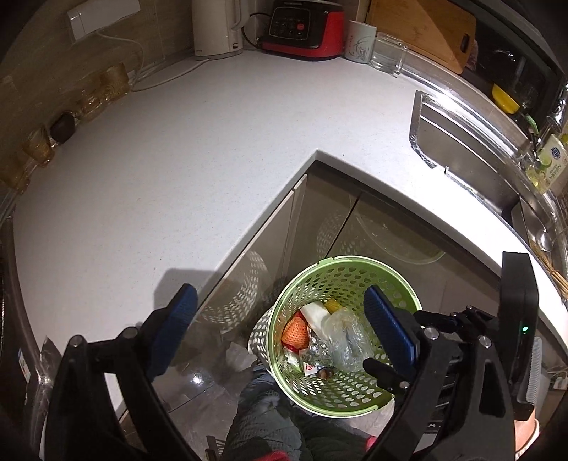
> Give a pixel on a white counter, and its distance along the optical axis in cm.
(177, 159), 23.5cm
